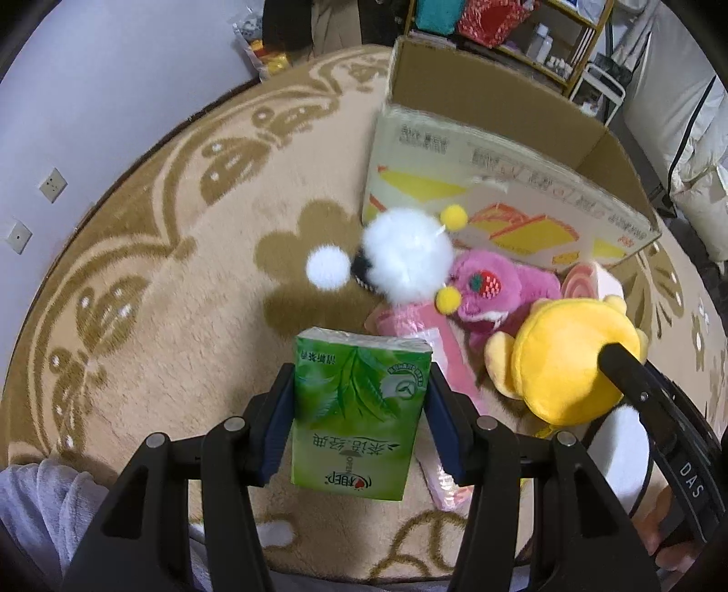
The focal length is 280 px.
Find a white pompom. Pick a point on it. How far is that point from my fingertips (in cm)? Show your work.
Where the fingertips would meet: pixel (359, 370), depth: about 13.1 cm
White pompom: pixel (327, 266), depth: about 20.1 cm
Ahead = object depth - fingertip depth = 20.1 - 13.1 = 7.0 cm
Right of the fingertips: about -2.3 cm
Down from the fingertips: about -5.7 cm
Distance = sqrt(ahead^2 + right^2 + down^2) = sqrt(7.0^2 + (-2.3)^2 + (-5.7)^2) = 9.3 cm
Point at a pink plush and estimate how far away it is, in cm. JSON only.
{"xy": [499, 290], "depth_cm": 15.5}
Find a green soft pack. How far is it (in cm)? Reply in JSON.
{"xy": [360, 387], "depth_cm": 10.1}
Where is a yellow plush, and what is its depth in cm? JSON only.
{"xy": [547, 366], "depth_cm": 13.5}
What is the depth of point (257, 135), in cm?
26.6
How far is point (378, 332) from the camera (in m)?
0.17
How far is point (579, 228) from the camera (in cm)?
15.6
